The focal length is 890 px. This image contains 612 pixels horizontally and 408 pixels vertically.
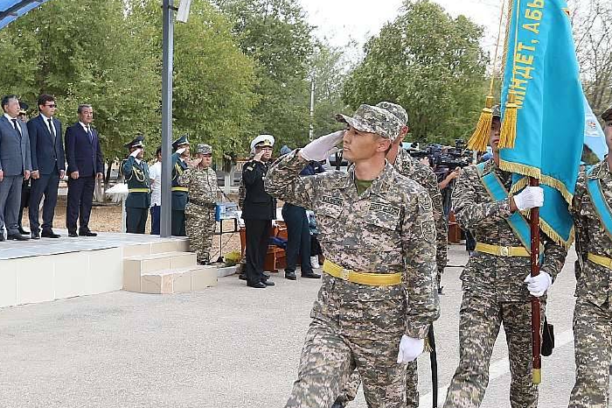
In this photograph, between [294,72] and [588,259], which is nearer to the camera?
[588,259]

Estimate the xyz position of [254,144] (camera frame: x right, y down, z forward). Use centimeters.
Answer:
(-72, -83, 1258)

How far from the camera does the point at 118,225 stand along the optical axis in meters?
23.6

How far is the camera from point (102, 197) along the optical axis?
108 ft

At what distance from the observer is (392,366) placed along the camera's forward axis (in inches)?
170

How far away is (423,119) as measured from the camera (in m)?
35.0

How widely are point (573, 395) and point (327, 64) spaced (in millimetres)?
61469

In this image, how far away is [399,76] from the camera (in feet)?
115

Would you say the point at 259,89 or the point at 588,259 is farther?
the point at 259,89

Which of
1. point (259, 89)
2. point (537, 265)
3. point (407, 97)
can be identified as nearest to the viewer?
point (537, 265)

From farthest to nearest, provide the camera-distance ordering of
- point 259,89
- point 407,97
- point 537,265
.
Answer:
point 259,89, point 407,97, point 537,265

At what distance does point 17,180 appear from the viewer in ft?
40.5

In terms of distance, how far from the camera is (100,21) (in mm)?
26484

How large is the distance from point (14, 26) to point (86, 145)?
14.0 m

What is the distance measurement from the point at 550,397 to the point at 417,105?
1109 inches

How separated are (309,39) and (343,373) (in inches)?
1816

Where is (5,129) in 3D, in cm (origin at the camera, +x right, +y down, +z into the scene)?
(-406, -101, 1194)

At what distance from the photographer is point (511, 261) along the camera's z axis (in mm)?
5196

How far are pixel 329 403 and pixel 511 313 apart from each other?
1.57 meters

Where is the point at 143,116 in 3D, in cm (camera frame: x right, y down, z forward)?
(-501, -272, 2744)

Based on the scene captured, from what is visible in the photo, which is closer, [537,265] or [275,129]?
[537,265]

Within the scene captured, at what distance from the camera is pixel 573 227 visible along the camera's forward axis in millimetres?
5437

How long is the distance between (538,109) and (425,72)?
29660 mm
